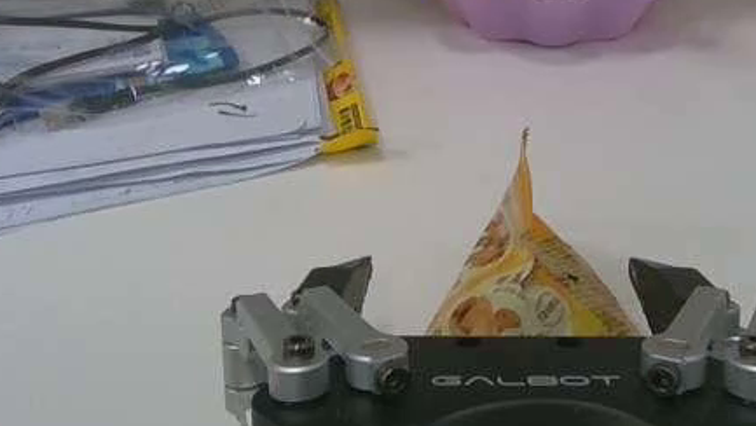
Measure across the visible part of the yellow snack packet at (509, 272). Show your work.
True size ≈ 4.8 cm
Edges: (433, 316), (565, 241)
Apparent size = √((565 - 433)² + (316 - 241)²) = 152 px
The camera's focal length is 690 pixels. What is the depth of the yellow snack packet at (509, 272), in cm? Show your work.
Depth = focal length · true size / apparent size = 690 · 4.8 / 152 = 21.8 cm
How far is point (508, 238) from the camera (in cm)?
21.7
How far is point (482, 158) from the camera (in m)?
0.347
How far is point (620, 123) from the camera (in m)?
0.376
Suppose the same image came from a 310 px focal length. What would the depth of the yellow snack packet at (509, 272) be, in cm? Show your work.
Depth = focal length · true size / apparent size = 310 · 4.8 / 152 = 9.8 cm
